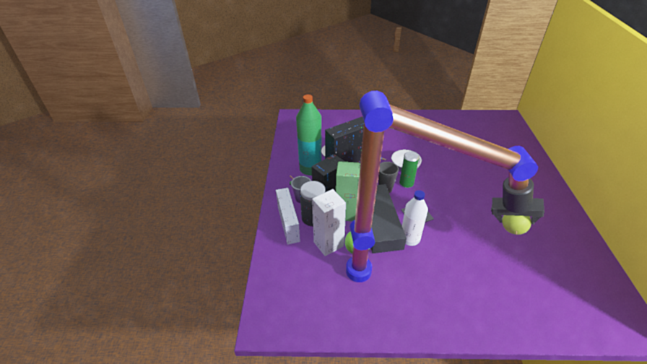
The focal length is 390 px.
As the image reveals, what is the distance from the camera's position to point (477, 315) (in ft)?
3.439

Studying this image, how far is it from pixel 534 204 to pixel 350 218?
543mm

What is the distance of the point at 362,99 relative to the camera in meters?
0.789

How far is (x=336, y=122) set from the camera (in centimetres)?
174.3

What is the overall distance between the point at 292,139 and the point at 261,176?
1.111 m

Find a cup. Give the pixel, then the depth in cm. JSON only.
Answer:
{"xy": [387, 178], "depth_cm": 133.8}

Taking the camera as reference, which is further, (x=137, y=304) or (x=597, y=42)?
(x=137, y=304)

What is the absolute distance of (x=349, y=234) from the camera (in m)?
1.176

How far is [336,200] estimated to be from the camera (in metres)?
1.099

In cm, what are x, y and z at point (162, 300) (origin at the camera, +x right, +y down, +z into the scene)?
(-82.9, 60.9, 200.3)

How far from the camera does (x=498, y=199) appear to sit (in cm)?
104.8

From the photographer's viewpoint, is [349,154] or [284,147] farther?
[284,147]

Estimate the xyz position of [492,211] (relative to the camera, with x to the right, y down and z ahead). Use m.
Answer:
(0.454, 0.080, 1.040)

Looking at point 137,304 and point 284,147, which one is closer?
point 284,147

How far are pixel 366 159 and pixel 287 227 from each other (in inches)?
17.08

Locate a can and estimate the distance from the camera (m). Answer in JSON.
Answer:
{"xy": [409, 169], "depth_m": 1.358}

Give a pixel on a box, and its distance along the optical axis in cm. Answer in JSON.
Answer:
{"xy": [386, 224], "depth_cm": 121.6}

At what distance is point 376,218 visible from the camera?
4.050 feet

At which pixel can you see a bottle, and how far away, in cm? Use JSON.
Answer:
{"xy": [308, 136], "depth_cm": 135.5}

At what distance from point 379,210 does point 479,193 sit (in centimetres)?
40.9

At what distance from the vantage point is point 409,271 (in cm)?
115.2
